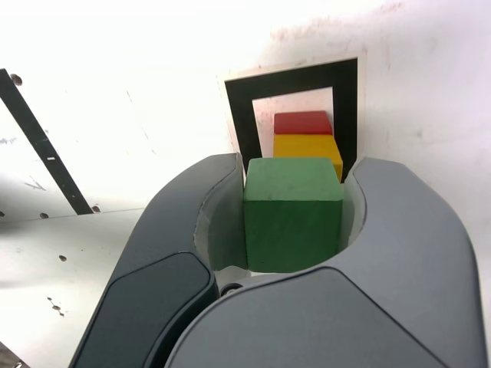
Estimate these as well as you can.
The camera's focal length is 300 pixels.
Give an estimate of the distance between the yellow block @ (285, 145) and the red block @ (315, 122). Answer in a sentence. distance from the yellow block @ (285, 145) to the red block @ (315, 122) is roughly 3.8 cm
